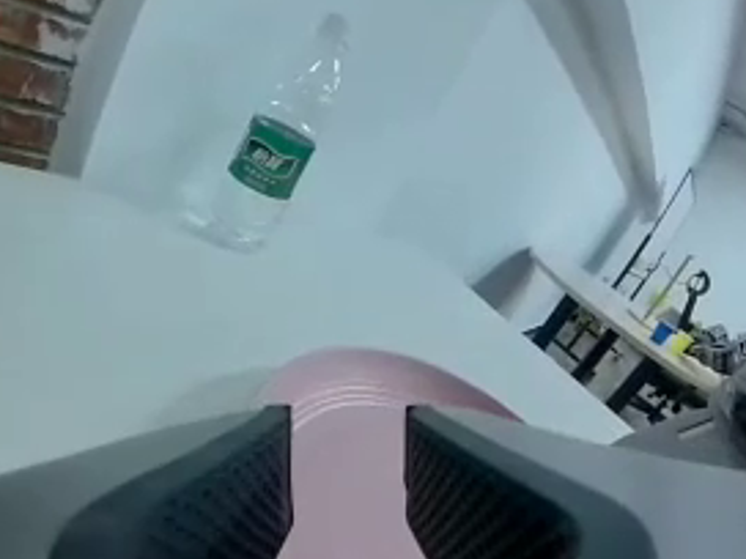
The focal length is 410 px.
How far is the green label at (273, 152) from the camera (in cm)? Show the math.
Actual size ≈ 5.9 cm
Endpoints: (254, 190), (286, 127)
Size in pixels = sqrt((286 - 254)^2 + (190 - 127)^2) = 71 px
Depth = focal length * actual size / size in pixels = 410 * 5.9 / 71 = 34.1 cm
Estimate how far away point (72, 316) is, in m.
0.21
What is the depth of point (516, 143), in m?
1.13
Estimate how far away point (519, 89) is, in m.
1.00
